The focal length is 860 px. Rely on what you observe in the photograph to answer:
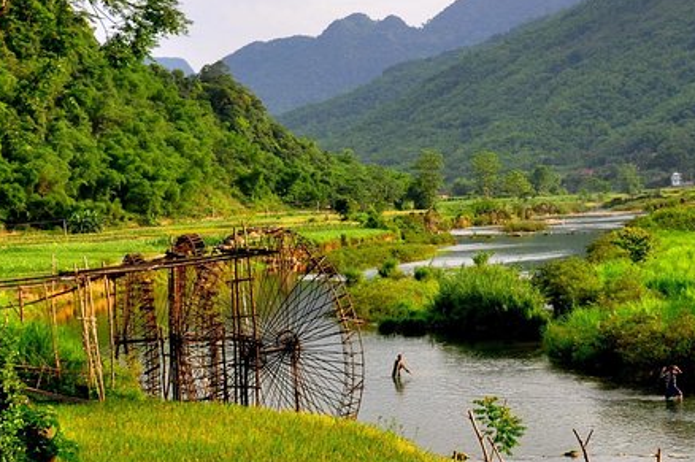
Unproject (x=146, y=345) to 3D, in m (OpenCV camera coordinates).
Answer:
(-5.30, 3.02, 22.33)

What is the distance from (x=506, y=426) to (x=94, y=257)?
107 feet

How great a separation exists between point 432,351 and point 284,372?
35.4 ft

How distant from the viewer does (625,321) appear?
88.8 feet

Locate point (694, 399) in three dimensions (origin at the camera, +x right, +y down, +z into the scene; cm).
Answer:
(909, 443, 2284)

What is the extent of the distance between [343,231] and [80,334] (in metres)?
50.0

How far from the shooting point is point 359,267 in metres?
57.4

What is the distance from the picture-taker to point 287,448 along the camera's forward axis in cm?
1361

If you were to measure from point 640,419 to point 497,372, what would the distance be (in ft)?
22.2

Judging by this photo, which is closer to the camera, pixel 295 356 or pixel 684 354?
pixel 295 356

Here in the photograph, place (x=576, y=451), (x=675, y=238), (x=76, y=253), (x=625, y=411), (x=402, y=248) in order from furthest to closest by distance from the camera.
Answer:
(x=402, y=248)
(x=675, y=238)
(x=76, y=253)
(x=625, y=411)
(x=576, y=451)

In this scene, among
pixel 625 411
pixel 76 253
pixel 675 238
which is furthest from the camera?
pixel 675 238

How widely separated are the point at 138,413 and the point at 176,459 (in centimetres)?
430

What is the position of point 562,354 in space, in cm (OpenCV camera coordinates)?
(713, 413, 2874)

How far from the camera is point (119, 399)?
60.7 feet

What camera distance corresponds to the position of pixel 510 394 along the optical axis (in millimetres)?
24030

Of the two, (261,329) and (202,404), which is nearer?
(202,404)

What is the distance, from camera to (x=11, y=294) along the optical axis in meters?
29.5

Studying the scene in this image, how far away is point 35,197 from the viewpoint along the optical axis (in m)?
66.3

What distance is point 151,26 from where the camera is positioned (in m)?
15.3

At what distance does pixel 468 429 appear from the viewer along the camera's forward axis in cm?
2043

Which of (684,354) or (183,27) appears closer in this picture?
(183,27)

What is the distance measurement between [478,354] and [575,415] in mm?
9029
